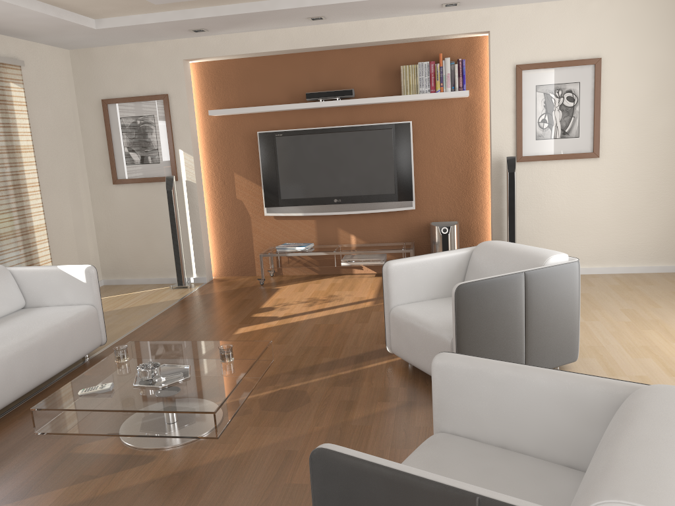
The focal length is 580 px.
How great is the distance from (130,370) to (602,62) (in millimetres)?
4708

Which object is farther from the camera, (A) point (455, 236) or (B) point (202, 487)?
(A) point (455, 236)

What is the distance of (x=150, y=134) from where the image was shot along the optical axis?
6.08 m

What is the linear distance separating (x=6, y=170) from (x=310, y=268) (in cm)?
301

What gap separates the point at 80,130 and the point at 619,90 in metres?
5.36

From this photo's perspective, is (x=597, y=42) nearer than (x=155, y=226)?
Yes

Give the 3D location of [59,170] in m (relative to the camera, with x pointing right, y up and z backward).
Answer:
(-2.78, 0.82, -5.84)

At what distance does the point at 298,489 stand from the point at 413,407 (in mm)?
894

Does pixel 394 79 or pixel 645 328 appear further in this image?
pixel 394 79

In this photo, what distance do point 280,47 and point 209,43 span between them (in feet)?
2.37

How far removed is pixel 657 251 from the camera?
5489mm

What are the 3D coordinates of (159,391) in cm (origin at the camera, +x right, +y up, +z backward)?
(-85, -66, -279)

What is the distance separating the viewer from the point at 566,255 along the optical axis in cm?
338

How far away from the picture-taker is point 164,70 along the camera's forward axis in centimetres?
593

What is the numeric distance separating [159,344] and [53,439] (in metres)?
0.74

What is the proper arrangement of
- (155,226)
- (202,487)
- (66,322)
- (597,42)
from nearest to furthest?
(202,487) → (66,322) → (597,42) → (155,226)

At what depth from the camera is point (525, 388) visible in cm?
189

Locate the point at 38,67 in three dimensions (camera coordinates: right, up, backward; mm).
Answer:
(-2853, 1771, -5579)

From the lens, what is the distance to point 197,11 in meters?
4.96

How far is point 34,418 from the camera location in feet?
8.88

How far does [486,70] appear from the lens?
5.66 metres

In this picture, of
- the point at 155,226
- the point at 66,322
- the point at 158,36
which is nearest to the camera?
the point at 66,322

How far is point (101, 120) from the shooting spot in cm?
615
